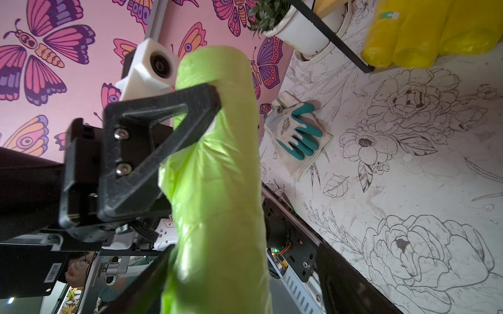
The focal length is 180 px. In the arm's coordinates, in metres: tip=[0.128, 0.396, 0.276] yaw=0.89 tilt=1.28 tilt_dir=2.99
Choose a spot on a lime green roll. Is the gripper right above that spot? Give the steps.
Lime green roll: pixel (220, 236)
Spot straight below the gripper: (435, 259)
Offset right in the picture: about 0.017 m (measured parallel to the ground, though from here the point appears left of the landing spot)
Offset up in the picture: about 0.006 m
Picture right, in the arm's axes = (cos(yaw), sin(yaw)) = (cos(0.89), sin(0.89)) = (0.629, 0.777)
Picture up, in the arm's axes = (-sin(yaw), cos(yaw)) = (-0.777, 0.629)
Move = offset right * picture right + offset up * picture up = 0.017 * (0.629, 0.777) + 0.006 * (-0.777, 0.629) = (0.006, 0.017) m
New position = tip + move = (0.128, 0.396) + (0.006, 0.017) = (0.134, 0.413) m
Distance to move = sqrt(0.006^2 + 0.017^2) = 0.018 m
Lined up (within 0.02 m)? 0.018 < 0.02, so yes
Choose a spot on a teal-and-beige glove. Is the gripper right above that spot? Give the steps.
Teal-and-beige glove: pixel (287, 128)
Spot straight below the gripper: (435, 259)
Offset right in the picture: about -0.176 m
Offset up in the picture: about 0.281 m
Picture right, in the arm's axes = (cos(yaw), sin(yaw)) = (cos(0.89), sin(0.89)) = (0.629, 0.777)
Picture up, in the arm's axes = (-sin(yaw), cos(yaw)) = (-0.777, 0.629)
Move = offset right * picture right + offset up * picture up = -0.176 * (0.629, 0.777) + 0.281 * (-0.777, 0.629) = (-0.329, 0.040) m
New position = tip + move = (0.128, 0.396) + (-0.329, 0.040) = (-0.201, 0.436) m
Distance to move = sqrt((-0.329)^2 + 0.040^2) = 0.331 m
Lined up (within 0.02 m)? 0.331 >= 0.02, so no
